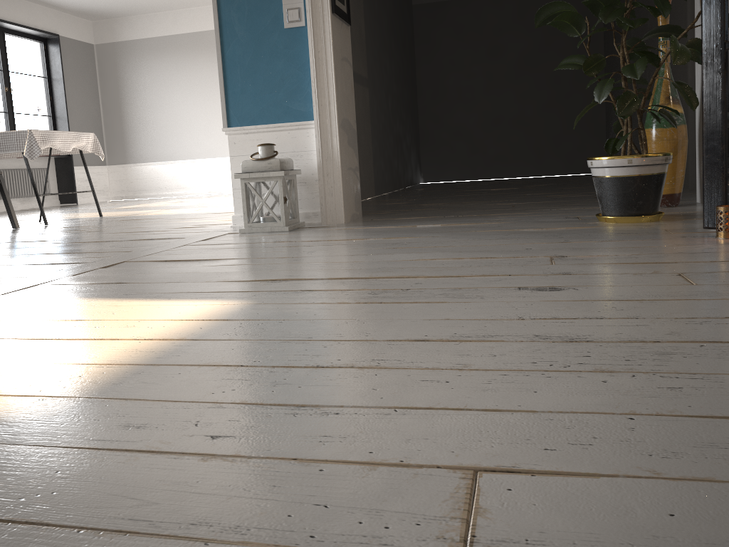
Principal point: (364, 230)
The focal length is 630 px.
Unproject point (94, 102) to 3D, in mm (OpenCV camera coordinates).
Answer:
(-4508, -2138, 10509)

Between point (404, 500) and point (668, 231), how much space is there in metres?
2.13

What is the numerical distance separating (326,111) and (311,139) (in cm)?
19

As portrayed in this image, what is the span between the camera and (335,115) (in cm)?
355

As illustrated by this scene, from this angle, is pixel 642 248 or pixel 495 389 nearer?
pixel 495 389

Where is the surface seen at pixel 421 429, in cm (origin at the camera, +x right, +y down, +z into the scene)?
(7, 24, 77)

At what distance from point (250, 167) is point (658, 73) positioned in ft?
7.28

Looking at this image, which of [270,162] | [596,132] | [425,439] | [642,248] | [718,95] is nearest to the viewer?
[425,439]

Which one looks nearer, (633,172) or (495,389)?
(495,389)

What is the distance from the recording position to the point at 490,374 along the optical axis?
3.11 feet

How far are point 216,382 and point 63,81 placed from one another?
10.1m

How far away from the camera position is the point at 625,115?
8.81 feet

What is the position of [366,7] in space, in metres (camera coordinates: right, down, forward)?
(0.02, -2.24, 6.32)

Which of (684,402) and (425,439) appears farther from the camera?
(684,402)

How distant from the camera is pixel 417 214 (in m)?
3.92

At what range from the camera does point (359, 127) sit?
587cm

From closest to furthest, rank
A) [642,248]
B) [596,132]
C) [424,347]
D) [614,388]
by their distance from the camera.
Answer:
1. [614,388]
2. [424,347]
3. [642,248]
4. [596,132]

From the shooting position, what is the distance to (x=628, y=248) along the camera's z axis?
207 cm

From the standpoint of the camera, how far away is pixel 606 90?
8.93 ft

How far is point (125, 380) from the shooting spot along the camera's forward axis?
103cm

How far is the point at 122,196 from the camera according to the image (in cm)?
1075

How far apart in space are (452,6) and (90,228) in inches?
257

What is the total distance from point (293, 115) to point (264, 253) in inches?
52.5
